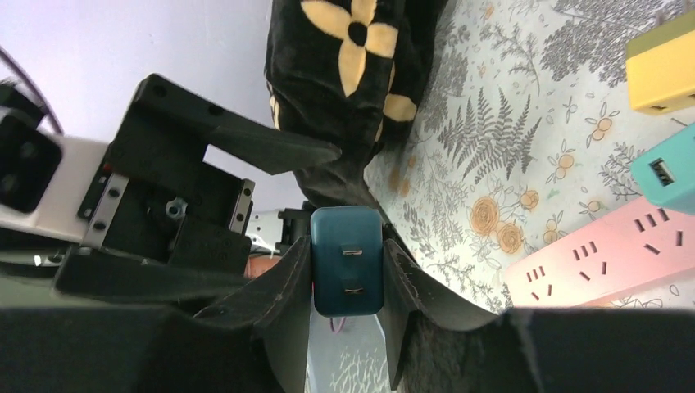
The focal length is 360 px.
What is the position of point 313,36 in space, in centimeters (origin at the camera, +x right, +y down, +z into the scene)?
(-4.8, -20.9, 44.8)

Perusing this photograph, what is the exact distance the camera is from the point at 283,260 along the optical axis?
0.11m

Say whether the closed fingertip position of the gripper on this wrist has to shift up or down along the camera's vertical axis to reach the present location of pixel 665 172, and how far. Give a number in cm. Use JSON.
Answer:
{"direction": "up", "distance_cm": 3.0}

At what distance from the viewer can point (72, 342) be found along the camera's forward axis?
0.103 feet

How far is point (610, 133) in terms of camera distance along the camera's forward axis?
0.805 feet

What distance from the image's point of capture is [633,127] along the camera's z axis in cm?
23.1

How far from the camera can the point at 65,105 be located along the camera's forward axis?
25.94 inches

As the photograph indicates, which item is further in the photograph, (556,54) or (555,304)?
(556,54)

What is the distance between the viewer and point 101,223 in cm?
19.4

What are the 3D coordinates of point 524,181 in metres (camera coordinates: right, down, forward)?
(0.153, -0.017, 0.311)

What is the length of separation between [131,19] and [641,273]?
781mm

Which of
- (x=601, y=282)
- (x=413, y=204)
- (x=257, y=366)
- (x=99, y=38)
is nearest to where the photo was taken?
(x=257, y=366)

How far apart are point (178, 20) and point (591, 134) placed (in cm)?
67.9

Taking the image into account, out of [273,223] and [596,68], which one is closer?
[596,68]

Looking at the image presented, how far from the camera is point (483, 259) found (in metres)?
0.35

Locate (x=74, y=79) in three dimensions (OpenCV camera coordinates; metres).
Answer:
(-0.509, -0.222, 0.644)

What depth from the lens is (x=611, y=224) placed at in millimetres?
210

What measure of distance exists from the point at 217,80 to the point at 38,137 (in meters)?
0.57

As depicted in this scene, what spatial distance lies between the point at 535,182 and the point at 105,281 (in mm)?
312

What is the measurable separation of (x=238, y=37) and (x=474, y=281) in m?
0.61

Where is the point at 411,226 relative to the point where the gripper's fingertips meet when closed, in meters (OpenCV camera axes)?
(0.083, 0.017, 0.339)

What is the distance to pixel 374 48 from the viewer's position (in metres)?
0.43

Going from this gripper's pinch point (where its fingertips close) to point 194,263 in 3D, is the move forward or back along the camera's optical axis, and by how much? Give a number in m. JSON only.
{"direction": "forward", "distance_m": 0.071}

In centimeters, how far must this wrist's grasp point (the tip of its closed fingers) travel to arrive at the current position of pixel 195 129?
13.1

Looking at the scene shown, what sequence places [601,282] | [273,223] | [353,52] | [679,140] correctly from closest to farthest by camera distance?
[679,140]
[601,282]
[353,52]
[273,223]
